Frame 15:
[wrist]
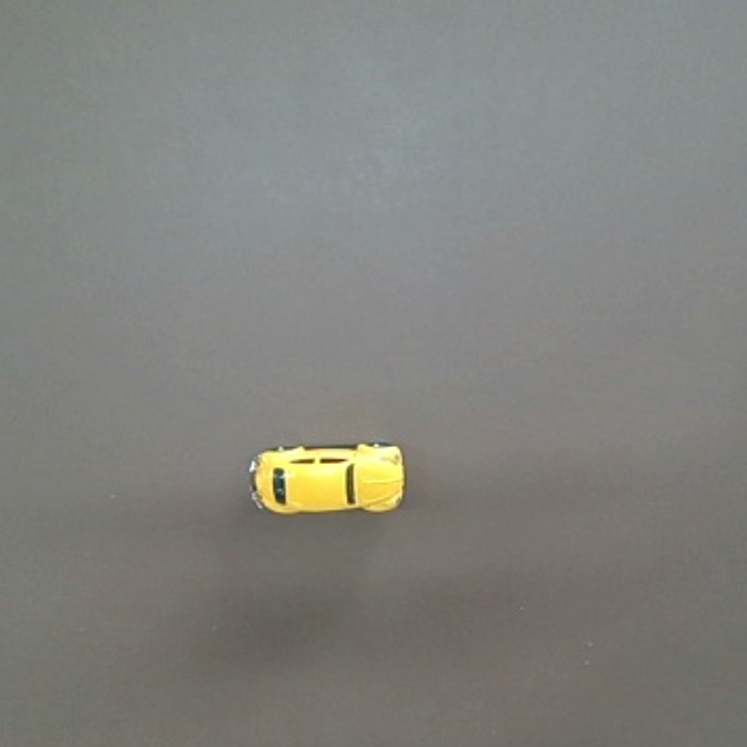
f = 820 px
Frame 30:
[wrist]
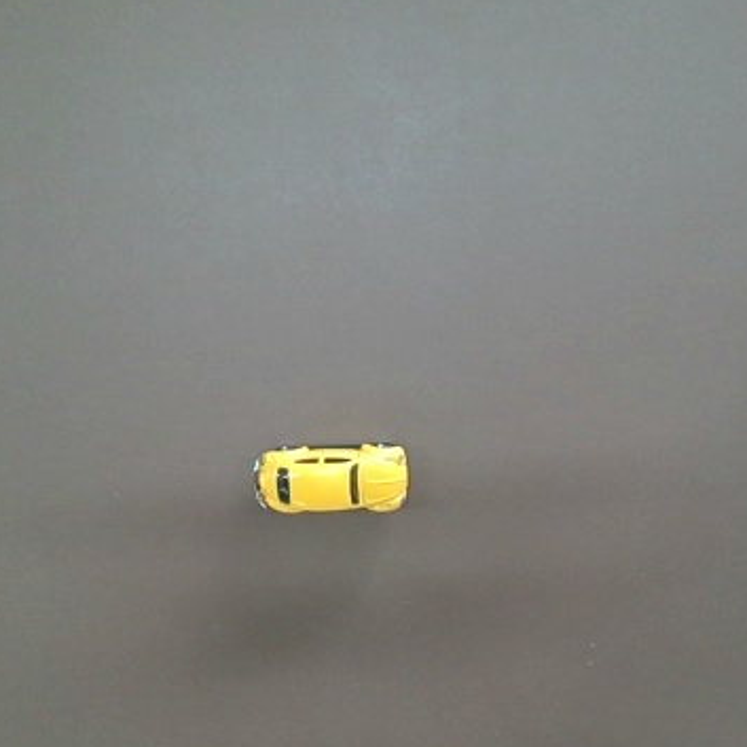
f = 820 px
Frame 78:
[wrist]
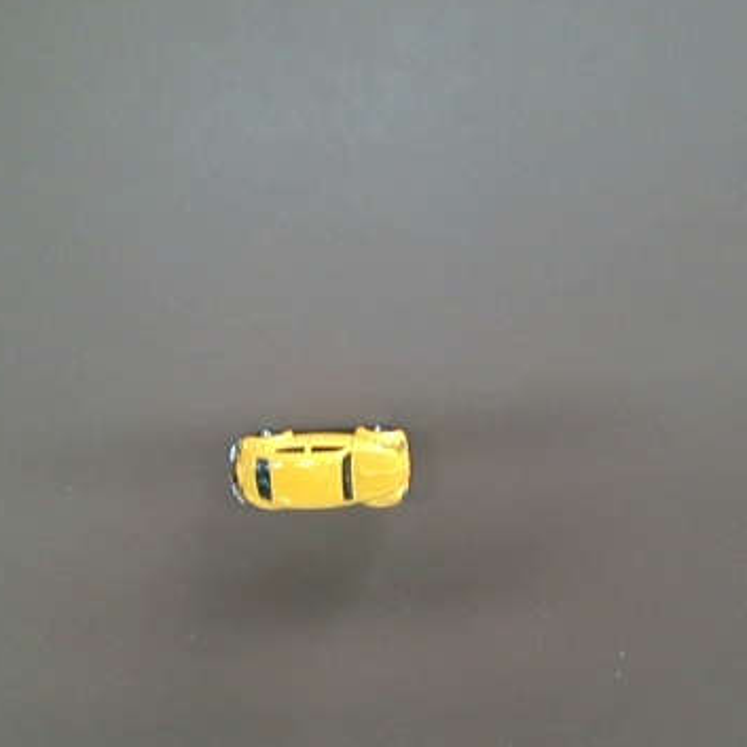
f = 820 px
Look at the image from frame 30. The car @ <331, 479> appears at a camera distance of 57.2cm.
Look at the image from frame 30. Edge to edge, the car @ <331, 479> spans 4.5cm.
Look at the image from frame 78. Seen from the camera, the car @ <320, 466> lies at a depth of 48.2cm.
